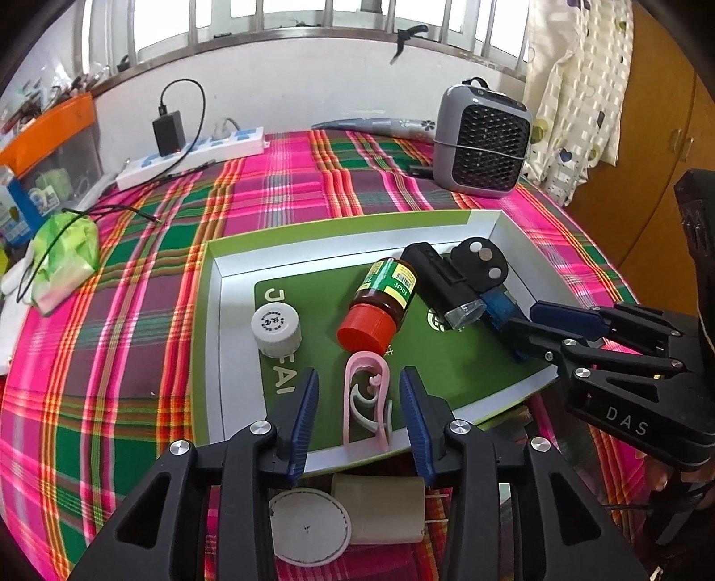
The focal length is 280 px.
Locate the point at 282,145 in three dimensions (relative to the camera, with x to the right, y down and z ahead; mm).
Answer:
(-117, -250, 369)

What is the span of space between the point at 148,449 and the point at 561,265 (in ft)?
1.238

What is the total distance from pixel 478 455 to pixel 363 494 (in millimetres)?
56

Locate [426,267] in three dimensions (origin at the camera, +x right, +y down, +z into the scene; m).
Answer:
(0.046, -0.024, 0.177)

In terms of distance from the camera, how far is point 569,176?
0.649m

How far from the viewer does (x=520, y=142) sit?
231 millimetres

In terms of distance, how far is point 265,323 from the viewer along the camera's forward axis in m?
0.142

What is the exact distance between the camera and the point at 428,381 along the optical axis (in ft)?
0.485

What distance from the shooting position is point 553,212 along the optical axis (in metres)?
0.312

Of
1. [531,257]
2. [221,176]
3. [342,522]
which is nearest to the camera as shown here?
[342,522]

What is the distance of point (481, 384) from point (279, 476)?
0.419 feet

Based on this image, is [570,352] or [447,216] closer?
[570,352]

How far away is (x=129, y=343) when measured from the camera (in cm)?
14.6

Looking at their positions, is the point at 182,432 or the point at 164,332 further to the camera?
the point at 164,332

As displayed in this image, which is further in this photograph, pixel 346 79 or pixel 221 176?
pixel 346 79

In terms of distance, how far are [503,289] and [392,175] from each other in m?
0.182

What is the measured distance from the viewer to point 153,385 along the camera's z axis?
131mm

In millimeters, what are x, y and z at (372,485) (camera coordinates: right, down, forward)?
(7, 75, 97)

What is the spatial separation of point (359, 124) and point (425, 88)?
0.273 meters

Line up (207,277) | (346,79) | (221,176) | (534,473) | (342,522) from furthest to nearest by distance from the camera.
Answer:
(346,79), (221,176), (207,277), (342,522), (534,473)

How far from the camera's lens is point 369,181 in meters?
0.285

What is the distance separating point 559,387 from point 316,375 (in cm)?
16.4

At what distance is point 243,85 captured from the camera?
1.282 ft
